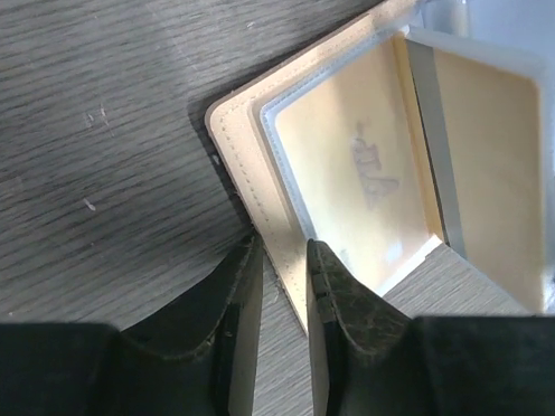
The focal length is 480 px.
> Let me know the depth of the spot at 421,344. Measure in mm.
35 mm
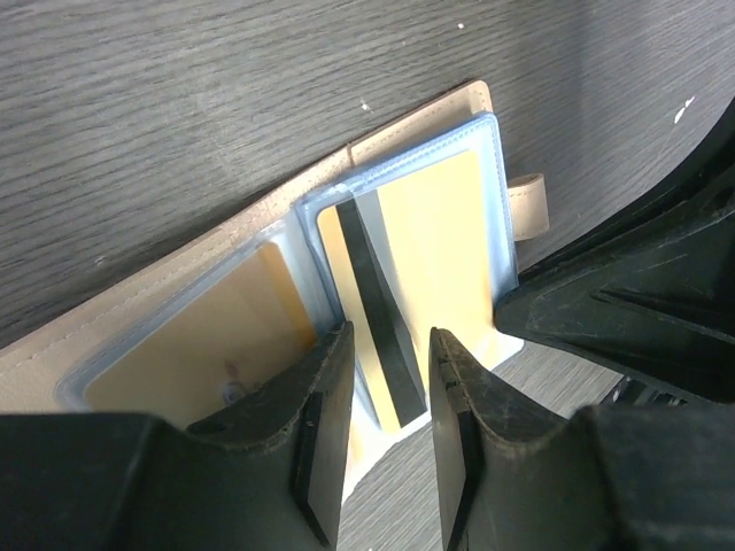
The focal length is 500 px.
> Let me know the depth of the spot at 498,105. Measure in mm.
173 mm
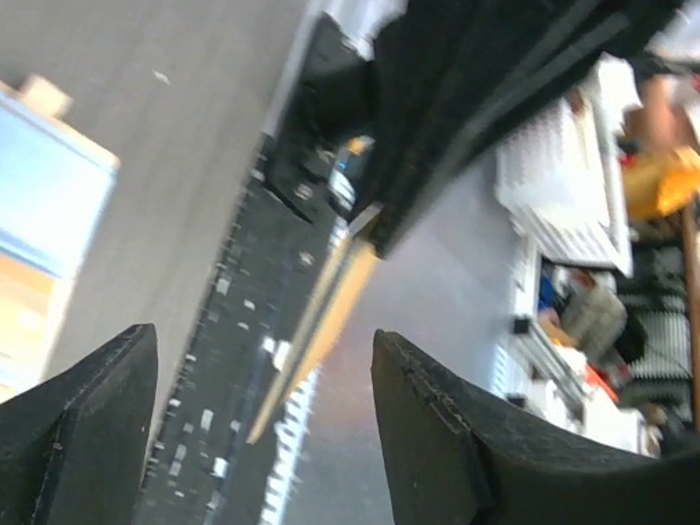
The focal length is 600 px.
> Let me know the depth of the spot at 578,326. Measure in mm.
3758 mm
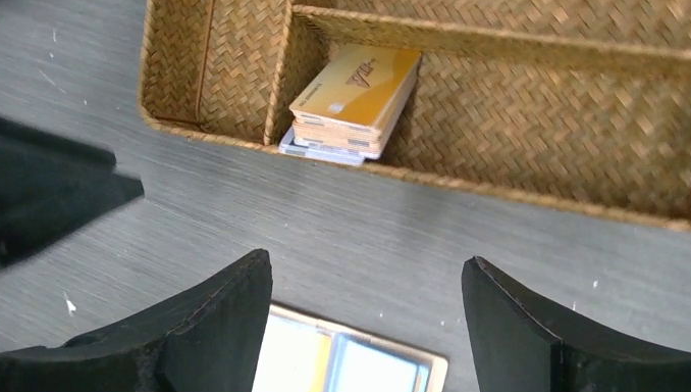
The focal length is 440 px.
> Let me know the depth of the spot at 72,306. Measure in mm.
423 mm
